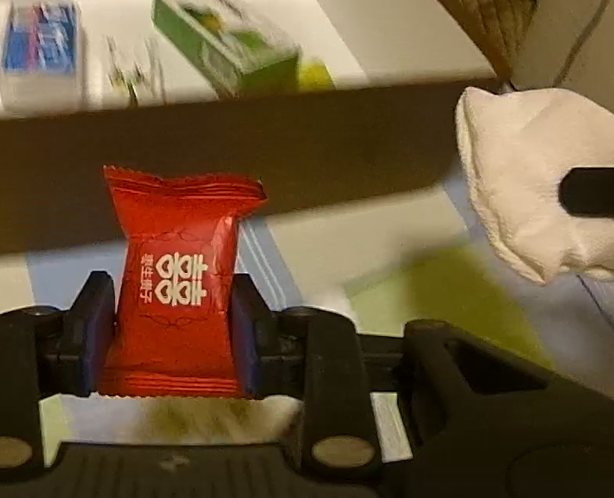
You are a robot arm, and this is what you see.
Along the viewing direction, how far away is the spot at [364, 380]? Around 8.5 centimeters.
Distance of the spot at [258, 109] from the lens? The camera is 26.2 centimeters from the spot at [258, 109].
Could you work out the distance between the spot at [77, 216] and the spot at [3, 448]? 23.9 centimeters
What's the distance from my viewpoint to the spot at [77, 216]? It's about 28.1 centimeters away.
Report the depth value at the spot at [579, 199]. 21.3 centimeters from the camera.
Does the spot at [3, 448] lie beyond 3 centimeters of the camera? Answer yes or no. yes
